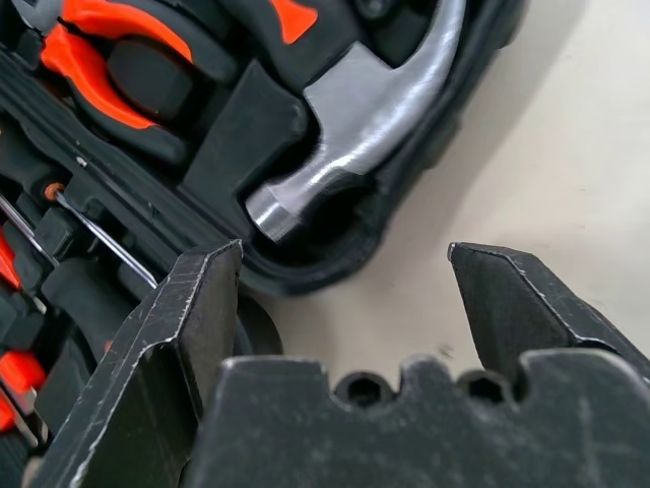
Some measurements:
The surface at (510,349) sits 7.7 cm from the camera.
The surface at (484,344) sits 9.0 cm from the camera.
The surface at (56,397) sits 16.4 cm from the camera.
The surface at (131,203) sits 15.0 cm from the camera.
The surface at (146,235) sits 14.8 cm from the camera.
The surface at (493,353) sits 8.5 cm from the camera.
